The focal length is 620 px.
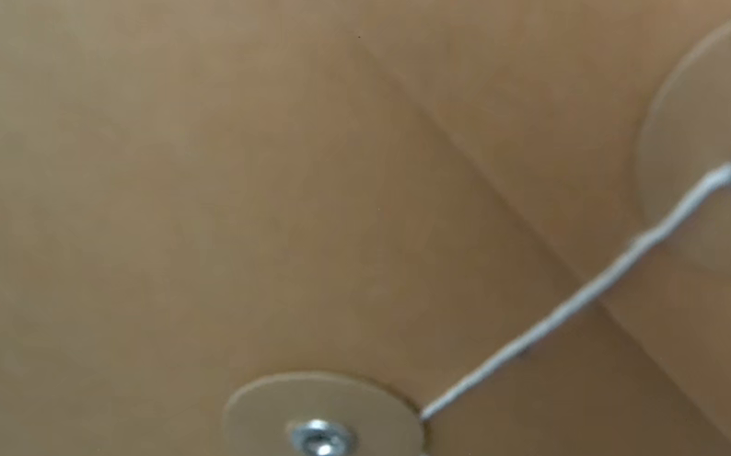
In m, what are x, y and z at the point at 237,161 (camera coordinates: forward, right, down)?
(0.064, -0.012, -0.006)

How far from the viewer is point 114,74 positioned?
6.2cm

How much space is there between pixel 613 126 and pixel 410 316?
1.24 inches

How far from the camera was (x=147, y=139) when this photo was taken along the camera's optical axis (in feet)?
0.211

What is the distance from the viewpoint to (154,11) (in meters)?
0.057

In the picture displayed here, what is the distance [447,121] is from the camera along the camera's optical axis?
0.187 feet

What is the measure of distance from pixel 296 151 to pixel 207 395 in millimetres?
37

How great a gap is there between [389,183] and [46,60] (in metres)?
0.032

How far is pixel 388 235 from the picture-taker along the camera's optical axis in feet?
0.217

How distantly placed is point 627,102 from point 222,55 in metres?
0.036

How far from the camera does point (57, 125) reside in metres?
0.065

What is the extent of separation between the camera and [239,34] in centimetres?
5.7

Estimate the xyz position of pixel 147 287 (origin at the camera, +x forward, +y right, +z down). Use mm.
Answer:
(75, -23, 6)

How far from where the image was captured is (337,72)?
0.057 meters
